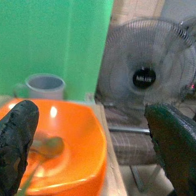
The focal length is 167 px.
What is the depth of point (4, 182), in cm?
6.3
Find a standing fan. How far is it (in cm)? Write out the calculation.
Position in the image: (150, 76)
Endpoints: (140, 110), (159, 18)
Size in the image = sqrt((159 - 140)**2 + (110 - 18)**2) = 94 px
Physical size ~ 39.6 cm
Depth = focal length * physical size / size in the image = 167 * 39.6 / 94 = 70.4 cm
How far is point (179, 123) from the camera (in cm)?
7.3
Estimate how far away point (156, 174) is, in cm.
88.2
